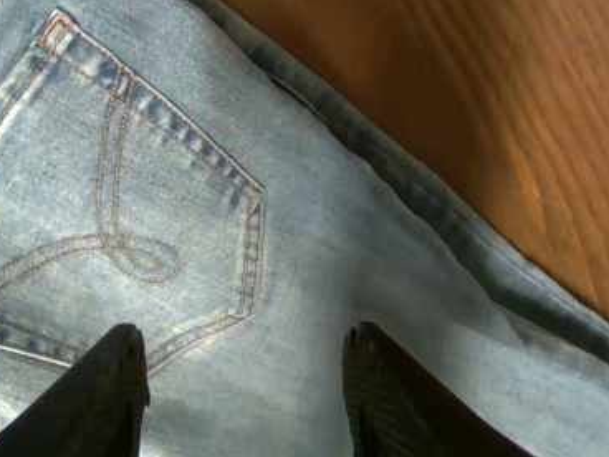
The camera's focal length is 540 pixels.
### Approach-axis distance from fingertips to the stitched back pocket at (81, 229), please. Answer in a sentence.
Moving straight along its axis, the tool tip reaches the level of the stitched back pocket after 4.8 in.

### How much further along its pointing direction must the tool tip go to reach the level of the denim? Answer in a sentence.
The remaining forward travel before the fingers are even with the denim is 4.8 in.

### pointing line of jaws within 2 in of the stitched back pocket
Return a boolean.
False

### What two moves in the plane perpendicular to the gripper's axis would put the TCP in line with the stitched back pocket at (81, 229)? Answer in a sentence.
The sideways and vertical offset from the gripper's axis to the stitched back pocket at (81, 229) is 2.7 in to the left and 2.2 in down.

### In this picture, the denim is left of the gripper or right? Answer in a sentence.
With respect to the fingers, the denim is located on the left.

